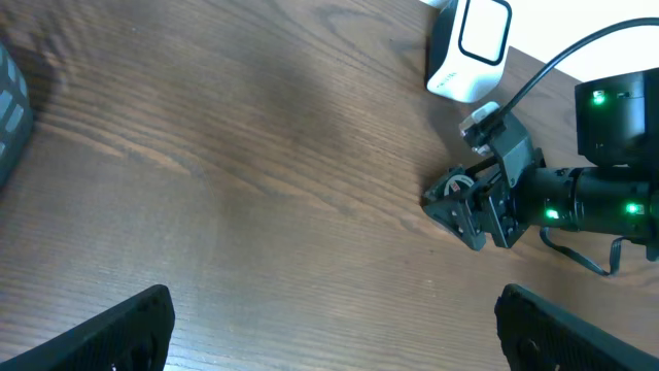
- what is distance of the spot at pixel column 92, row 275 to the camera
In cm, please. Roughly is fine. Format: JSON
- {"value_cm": 29}
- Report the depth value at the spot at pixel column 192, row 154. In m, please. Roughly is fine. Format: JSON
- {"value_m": 0.34}
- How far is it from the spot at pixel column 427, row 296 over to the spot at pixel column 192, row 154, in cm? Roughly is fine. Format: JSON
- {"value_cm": 31}
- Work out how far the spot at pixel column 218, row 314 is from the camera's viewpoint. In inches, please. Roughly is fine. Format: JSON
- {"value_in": 12}
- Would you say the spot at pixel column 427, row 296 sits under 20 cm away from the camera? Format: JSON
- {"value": false}
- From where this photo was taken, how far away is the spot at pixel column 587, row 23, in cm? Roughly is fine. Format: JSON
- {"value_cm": 49}
